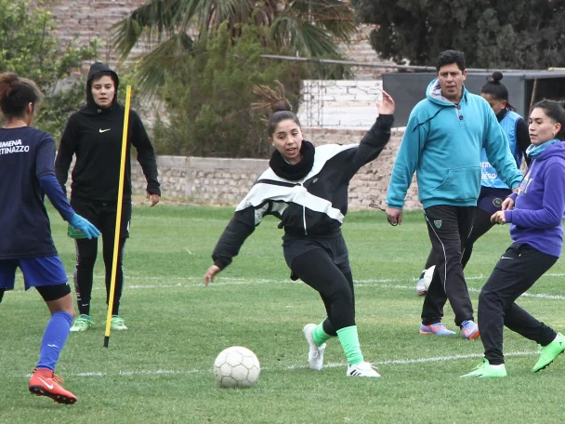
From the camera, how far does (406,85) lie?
5276 cm

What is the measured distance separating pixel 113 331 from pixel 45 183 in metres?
6.34

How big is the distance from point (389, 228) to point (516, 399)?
31464mm

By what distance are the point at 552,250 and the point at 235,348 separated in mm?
1946

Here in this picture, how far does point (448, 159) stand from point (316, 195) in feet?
10.3

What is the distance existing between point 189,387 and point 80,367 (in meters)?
1.77

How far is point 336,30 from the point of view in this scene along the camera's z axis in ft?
232

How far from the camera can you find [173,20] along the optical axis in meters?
68.7

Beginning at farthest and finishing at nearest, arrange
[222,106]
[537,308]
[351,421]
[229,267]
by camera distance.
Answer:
[222,106] → [229,267] → [537,308] → [351,421]

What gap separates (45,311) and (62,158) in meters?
2.65

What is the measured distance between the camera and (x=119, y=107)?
1929cm

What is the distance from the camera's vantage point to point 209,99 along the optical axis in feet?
209

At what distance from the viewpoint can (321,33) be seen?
6869 centimetres

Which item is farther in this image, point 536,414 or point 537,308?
point 537,308

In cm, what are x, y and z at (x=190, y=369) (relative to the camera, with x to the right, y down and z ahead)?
(-57, 97, 1505)

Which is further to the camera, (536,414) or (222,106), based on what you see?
(222,106)

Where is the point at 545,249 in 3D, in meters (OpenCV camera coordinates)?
(1.52, 0.22, 14.08)

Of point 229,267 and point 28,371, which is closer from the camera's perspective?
point 28,371

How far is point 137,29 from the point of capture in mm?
68799

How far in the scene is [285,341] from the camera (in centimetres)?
1742

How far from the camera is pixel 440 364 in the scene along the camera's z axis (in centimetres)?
1500

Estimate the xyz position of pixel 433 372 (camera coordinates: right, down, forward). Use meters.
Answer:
(0.89, 0.95, 14.41)

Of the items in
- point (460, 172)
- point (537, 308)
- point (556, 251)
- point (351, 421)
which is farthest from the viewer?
point (537, 308)
